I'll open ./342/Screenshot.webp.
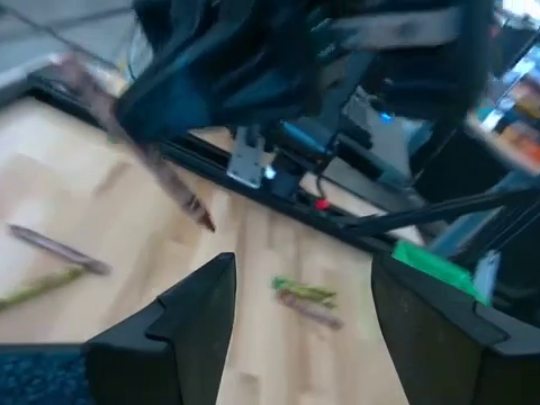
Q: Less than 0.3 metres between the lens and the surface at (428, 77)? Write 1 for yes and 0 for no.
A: 1
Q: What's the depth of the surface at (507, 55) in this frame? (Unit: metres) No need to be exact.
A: roughly 2.62 metres
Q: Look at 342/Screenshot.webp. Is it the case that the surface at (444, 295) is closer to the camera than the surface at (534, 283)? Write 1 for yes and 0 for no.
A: 1
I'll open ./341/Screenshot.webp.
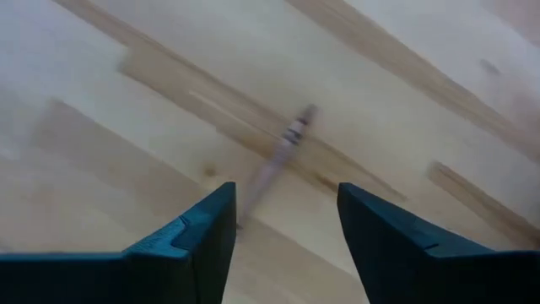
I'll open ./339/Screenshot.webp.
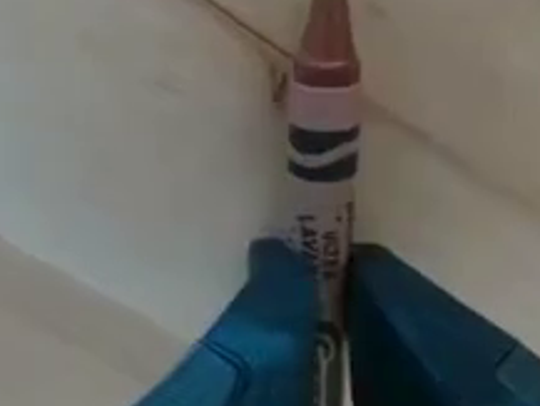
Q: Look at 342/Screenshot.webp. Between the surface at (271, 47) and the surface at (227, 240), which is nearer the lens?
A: the surface at (271, 47)
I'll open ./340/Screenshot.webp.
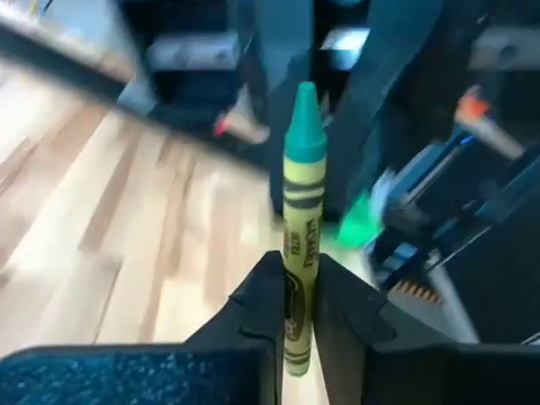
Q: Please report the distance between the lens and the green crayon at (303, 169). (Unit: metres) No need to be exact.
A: roughly 0.07 metres
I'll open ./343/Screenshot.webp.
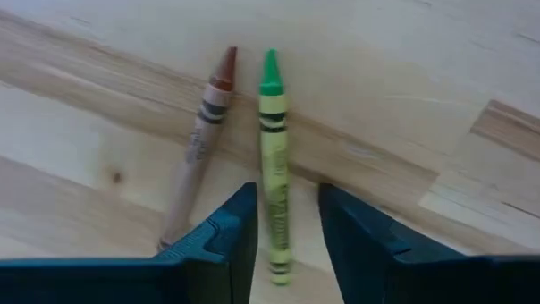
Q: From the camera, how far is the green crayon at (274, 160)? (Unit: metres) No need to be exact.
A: roughly 0.10 metres
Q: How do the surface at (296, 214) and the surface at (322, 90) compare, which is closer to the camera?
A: the surface at (322, 90)
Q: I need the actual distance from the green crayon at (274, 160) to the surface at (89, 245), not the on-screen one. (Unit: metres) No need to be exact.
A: roughly 0.10 metres
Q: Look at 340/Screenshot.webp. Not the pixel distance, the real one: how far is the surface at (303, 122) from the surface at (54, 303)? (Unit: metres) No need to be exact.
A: roughly 0.31 metres
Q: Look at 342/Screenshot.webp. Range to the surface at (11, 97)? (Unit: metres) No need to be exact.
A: roughly 0.45 metres
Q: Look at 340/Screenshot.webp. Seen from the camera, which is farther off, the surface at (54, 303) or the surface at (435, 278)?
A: the surface at (435, 278)
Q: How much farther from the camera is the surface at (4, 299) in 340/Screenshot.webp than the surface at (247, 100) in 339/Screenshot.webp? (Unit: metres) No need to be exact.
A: 0.20 metres
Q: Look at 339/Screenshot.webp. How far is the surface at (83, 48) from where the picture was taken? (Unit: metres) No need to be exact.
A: roughly 0.08 metres
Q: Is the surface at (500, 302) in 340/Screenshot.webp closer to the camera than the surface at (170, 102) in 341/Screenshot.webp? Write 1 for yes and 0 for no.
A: 0
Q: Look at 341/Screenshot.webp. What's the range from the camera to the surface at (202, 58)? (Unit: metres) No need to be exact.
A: roughly 0.15 metres
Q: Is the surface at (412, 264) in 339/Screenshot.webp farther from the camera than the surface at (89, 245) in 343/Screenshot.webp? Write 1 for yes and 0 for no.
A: 0
